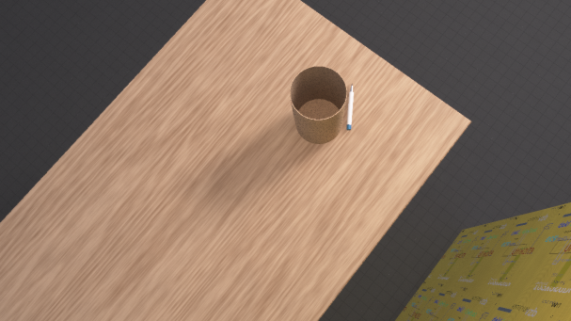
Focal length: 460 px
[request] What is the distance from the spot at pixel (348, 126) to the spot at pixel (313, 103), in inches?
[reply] 3.5
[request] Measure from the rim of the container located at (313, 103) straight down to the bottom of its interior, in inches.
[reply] 6.3
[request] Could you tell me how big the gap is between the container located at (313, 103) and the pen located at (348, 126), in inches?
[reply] 0.4
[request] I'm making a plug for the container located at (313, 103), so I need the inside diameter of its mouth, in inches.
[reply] 3.8
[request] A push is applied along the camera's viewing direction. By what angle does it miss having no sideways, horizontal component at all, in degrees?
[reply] 14
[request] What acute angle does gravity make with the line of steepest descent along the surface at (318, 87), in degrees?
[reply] 0
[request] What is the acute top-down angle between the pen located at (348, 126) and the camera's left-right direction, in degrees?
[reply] 84
